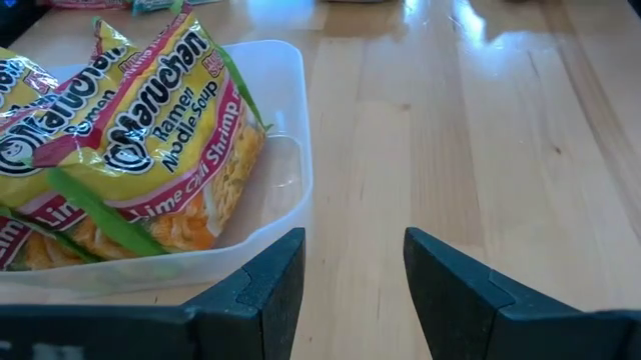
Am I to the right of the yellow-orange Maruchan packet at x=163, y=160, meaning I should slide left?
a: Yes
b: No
a
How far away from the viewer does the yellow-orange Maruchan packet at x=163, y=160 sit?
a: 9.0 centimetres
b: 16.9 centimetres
b
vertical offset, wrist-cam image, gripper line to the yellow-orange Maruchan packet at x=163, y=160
0.9 centimetres up
